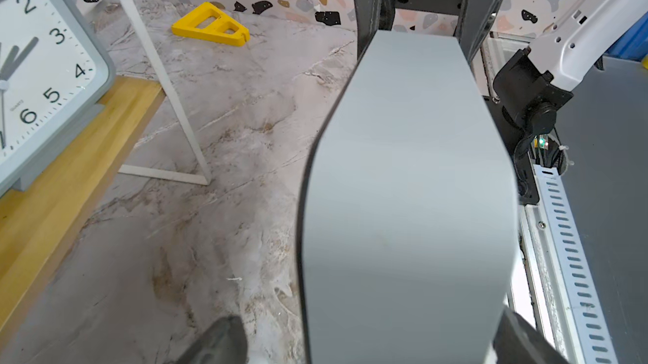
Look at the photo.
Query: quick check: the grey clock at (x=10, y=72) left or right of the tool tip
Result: left
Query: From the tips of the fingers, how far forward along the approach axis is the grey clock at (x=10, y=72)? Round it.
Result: around 16 cm
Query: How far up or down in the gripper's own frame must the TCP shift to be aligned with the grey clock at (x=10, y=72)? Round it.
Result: up: 3 cm
